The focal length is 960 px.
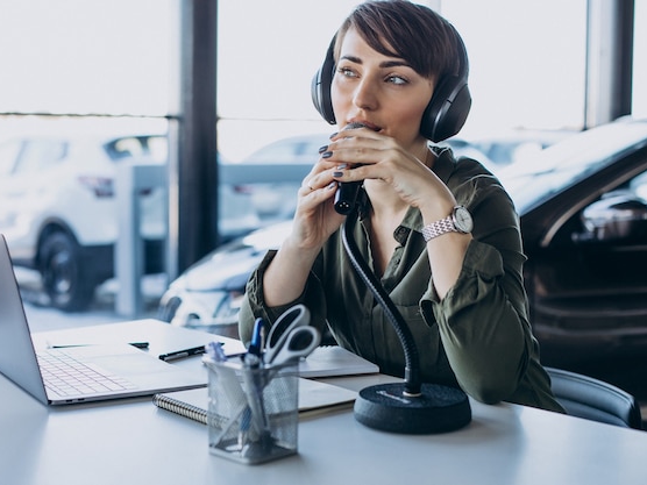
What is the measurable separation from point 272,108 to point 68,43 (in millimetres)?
1091

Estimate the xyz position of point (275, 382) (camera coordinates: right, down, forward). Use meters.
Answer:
(-0.06, 0.17, 1.13)

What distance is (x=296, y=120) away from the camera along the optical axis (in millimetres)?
4963

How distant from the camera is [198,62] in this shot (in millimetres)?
4337

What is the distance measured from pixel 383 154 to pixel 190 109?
299cm

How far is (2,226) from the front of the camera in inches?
175

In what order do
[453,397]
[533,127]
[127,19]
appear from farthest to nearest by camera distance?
1. [533,127]
2. [127,19]
3. [453,397]

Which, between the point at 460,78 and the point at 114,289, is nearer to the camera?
the point at 460,78

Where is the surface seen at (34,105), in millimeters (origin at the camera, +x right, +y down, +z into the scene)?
(-1255, -596, 4132)

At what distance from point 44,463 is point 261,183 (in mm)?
4197

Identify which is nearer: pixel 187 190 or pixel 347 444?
pixel 347 444

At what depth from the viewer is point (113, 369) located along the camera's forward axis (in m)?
1.58

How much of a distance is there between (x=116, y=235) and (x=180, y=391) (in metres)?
3.45

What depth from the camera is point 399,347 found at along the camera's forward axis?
5.59ft

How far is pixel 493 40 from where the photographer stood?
5302mm

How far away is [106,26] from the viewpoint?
4389mm

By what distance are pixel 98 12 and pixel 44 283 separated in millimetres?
1363

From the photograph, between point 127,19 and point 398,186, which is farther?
point 127,19

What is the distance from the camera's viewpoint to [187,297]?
3.24 metres

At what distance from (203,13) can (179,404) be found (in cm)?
328

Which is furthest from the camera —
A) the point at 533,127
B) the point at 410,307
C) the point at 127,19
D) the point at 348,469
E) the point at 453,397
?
the point at 533,127

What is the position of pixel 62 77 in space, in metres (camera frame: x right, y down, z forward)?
(-1.17, -0.74, 4.25)

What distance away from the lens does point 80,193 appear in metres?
4.69
